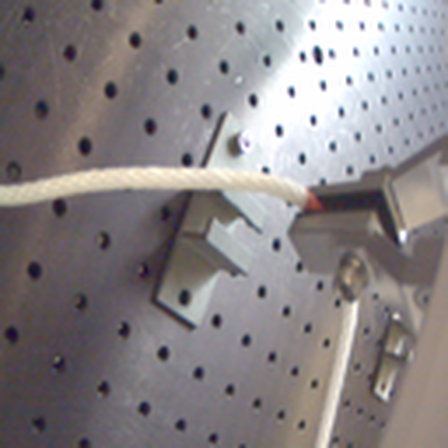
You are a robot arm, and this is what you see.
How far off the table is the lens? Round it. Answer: around 7 inches
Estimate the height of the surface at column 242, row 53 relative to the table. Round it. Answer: around 0 inches
